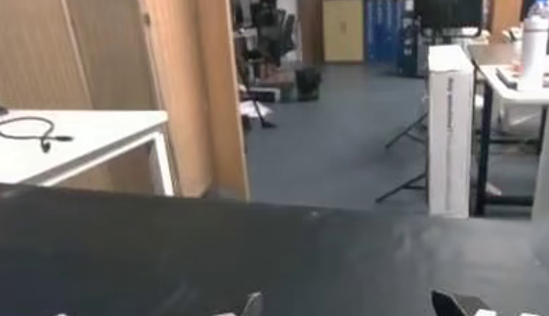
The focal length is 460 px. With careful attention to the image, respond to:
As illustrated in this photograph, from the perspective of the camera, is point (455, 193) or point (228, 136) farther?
point (228, 136)

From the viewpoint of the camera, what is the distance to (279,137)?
3.994 metres

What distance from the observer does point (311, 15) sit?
6.736m

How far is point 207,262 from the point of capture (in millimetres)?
540

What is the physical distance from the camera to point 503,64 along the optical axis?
1683mm

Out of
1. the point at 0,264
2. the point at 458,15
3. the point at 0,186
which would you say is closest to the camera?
the point at 0,264

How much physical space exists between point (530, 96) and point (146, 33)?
1570mm

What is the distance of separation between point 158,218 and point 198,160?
189.2cm

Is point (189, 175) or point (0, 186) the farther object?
point (189, 175)

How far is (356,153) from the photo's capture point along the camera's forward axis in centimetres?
344.6

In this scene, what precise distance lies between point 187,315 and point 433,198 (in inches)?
39.11

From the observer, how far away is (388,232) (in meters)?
0.561

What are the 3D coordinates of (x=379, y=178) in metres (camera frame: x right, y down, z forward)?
(0.683, 0.130, 2.917)

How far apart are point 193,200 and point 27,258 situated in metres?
0.229

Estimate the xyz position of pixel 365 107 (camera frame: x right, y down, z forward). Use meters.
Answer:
(0.963, -0.529, 4.789)

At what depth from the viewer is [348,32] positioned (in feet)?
21.919

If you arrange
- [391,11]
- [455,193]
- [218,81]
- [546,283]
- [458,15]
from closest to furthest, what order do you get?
[546,283]
[455,193]
[458,15]
[218,81]
[391,11]

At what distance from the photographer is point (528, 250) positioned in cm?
48.3

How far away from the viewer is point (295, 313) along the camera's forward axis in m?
0.430

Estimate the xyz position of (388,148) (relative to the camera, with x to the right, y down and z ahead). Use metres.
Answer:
(0.881, -0.069, 3.450)

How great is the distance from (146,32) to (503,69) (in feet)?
4.786

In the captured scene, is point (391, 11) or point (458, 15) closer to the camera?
point (458, 15)

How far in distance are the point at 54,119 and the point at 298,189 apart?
1.684 m
